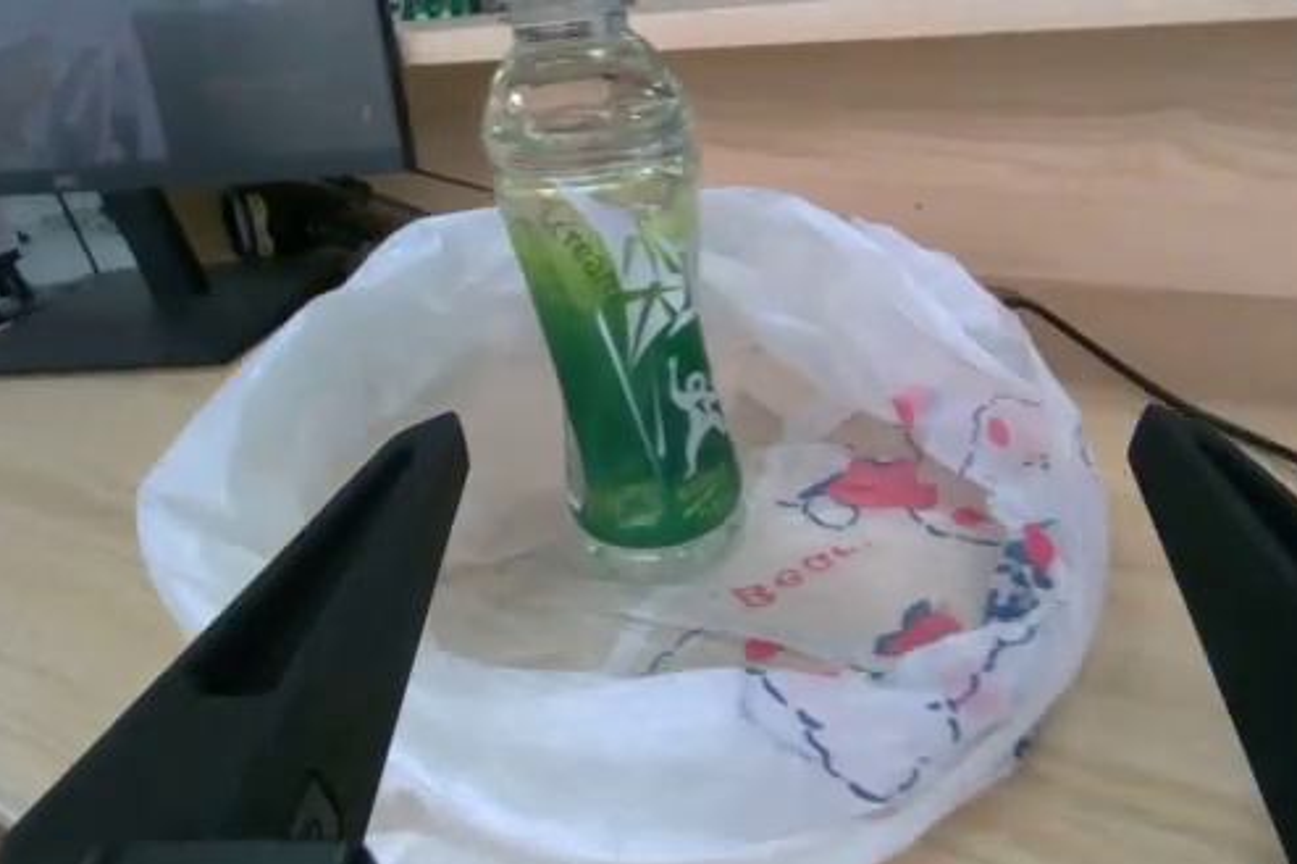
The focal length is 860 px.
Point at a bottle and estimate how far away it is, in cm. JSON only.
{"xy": [584, 116], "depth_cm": 25.2}
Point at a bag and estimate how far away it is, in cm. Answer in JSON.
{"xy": [702, 739], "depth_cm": 23.8}
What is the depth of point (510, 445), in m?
0.376
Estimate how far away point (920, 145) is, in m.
0.547
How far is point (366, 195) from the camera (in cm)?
75.3
